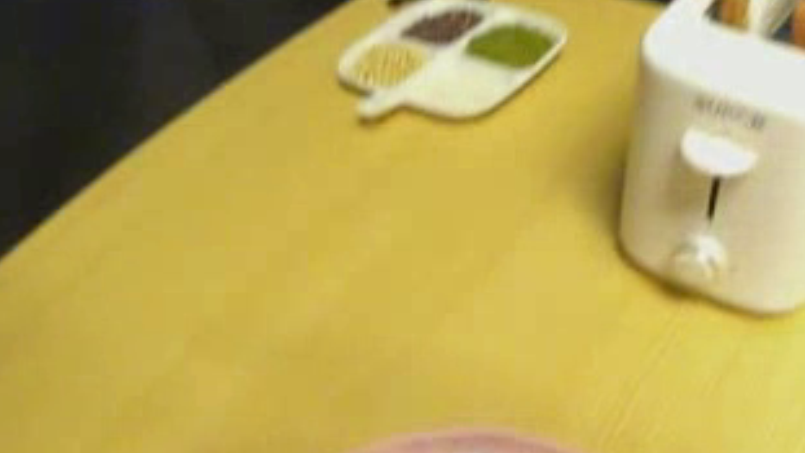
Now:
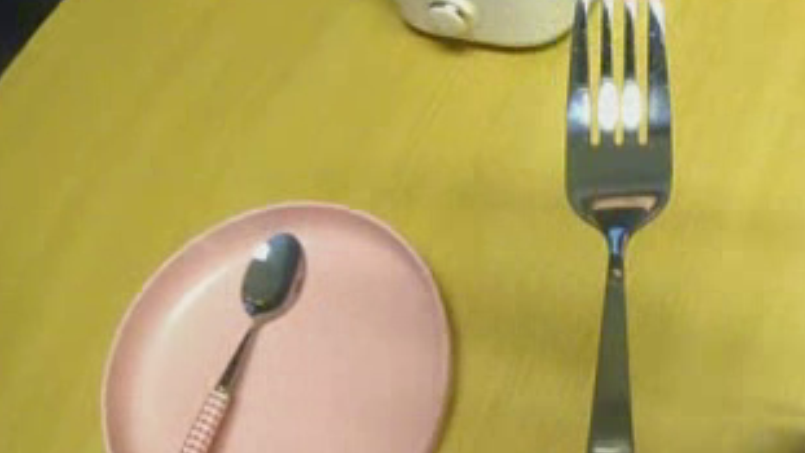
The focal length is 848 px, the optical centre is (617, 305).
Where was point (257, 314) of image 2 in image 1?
out of view
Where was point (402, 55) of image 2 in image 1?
[615, 287]
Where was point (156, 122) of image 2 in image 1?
[313, 281]
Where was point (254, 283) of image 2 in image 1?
out of view
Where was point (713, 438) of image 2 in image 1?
out of view
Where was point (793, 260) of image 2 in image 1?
out of view
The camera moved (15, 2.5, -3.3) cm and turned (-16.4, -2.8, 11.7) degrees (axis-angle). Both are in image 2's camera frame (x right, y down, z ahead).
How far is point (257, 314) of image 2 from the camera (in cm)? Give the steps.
In image 1: out of view, so can't triangulate
Depth ≈ 43.8 cm
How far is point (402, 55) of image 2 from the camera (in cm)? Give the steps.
In image 1: (615, 287)
Lens distortion: too large to triangulate
Depth ≈ 53.0 cm
